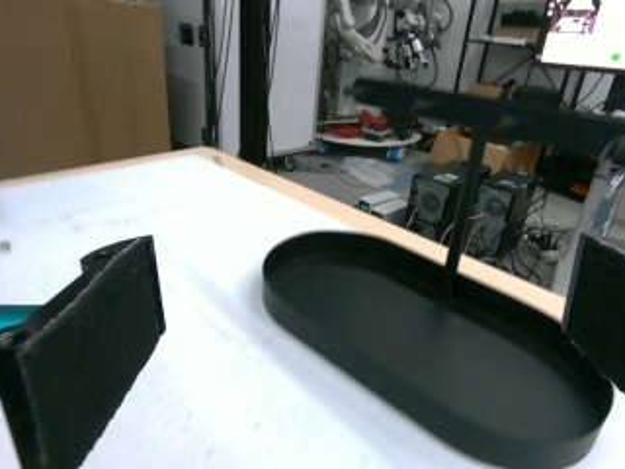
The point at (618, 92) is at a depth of 148 centimetres.
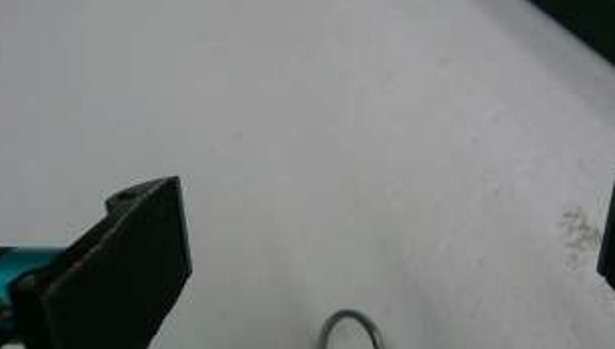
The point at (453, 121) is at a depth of 20 centimetres.
